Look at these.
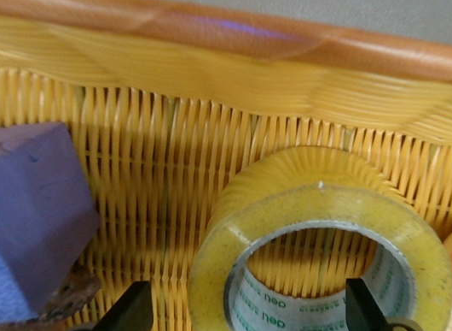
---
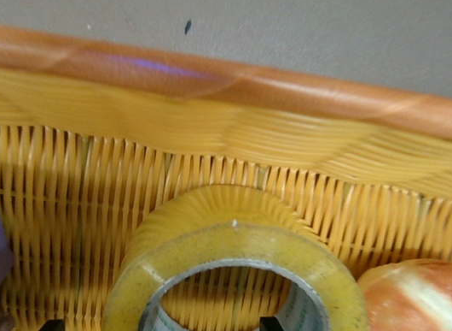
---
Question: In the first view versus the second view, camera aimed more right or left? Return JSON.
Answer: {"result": "left"}

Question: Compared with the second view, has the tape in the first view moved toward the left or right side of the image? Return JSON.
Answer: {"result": "right"}

